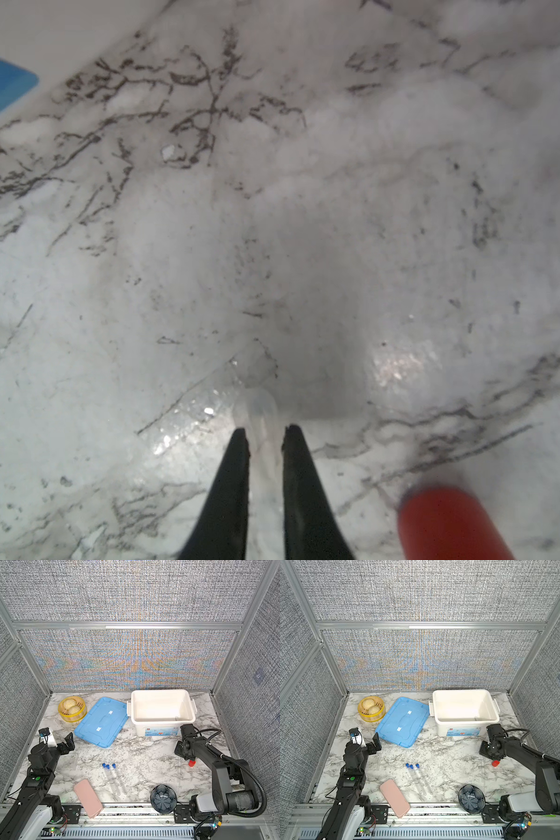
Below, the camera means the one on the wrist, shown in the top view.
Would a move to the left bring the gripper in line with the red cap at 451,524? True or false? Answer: false
